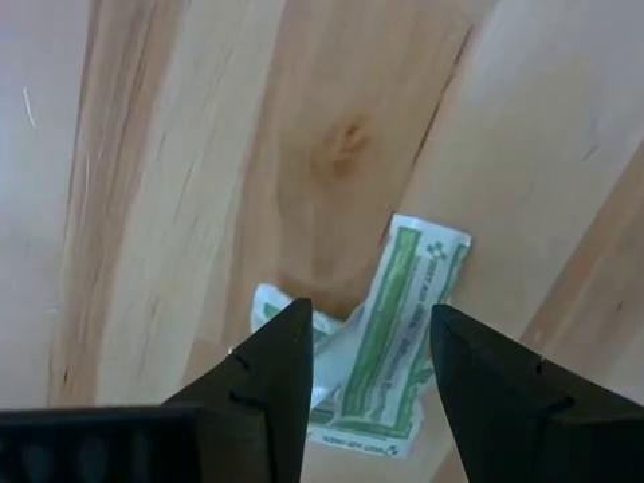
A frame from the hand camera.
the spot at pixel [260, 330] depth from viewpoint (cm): 8.8
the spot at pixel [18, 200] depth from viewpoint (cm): 12.5
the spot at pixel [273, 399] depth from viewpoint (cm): 6.4
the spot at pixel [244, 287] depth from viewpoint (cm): 12.5
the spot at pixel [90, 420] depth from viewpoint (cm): 3.6
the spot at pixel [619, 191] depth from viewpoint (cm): 10.2
